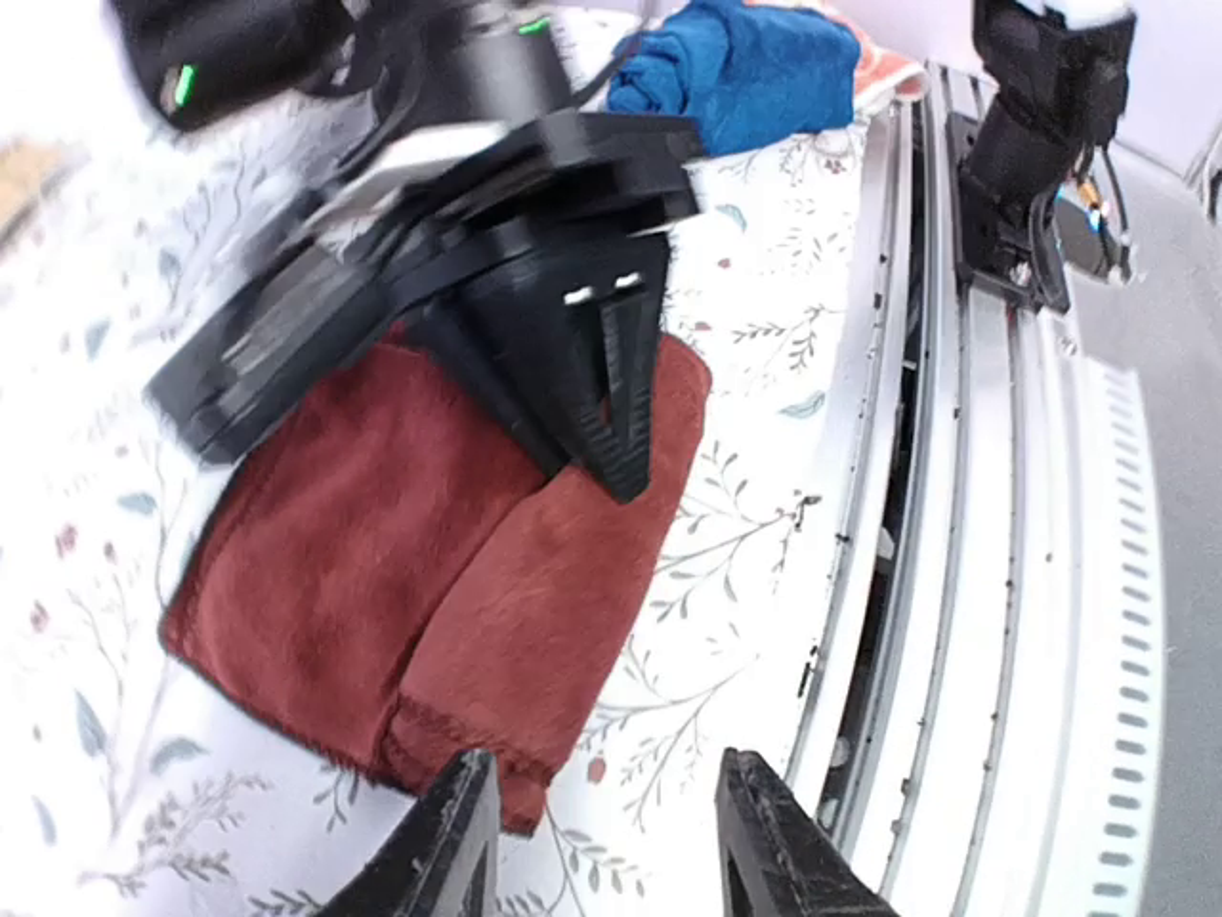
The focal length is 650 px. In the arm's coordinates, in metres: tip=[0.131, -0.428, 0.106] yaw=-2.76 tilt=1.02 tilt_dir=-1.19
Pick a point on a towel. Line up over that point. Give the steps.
Towel: pixel (405, 600)
Spot straight below the gripper: (606, 801)
Offset right in the image ~ -0.064 m
Offset up in the image ~ 0.059 m
Image right, in the arm's axes = (cos(yaw), sin(yaw)) = (cos(-2.76), sin(-2.76)) = (-0.928, -0.372)
Image up, in the arm's axes = (-sin(yaw), cos(yaw)) = (0.372, -0.928)
Move = offset right * image right + offset up * image up = -0.064 * (-0.928, -0.372) + 0.059 * (0.372, -0.928) = (0.081, -0.031) m
New position = tip + move = (0.131, -0.428) + (0.081, -0.031) = (0.212, -0.459) m
Length of the move = sqrt(0.081**2 + (-0.031)**2) = 0.087 m
Lined up to begin with (within 0.02 m)? 0.087 >= 0.02, so no
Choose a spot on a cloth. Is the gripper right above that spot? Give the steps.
Cloth: pixel (760, 75)
Spot straight below the gripper: (606, 801)
Offset right in the image ~ 0.086 m
Offset up in the image ~ 0.341 m
Image right, in the arm's axes = (cos(yaw), sin(yaw)) = (cos(-2.76), sin(-2.76)) = (-0.928, -0.372)
Image up, in the arm's axes = (-sin(yaw), cos(yaw)) = (0.372, -0.928)
Move = offset right * image right + offset up * image up = 0.086 * (-0.928, -0.372) + 0.341 * (0.372, -0.928) = (0.047, -0.348) m
New position = tip + move = (0.131, -0.428) + (0.047, -0.348) = (0.178, -0.776) m
Length of the move = sqrt(0.047**2 + (-0.348)**2) = 0.351 m
Lined up (within 0.02 m)? 0.351 >= 0.02, so no
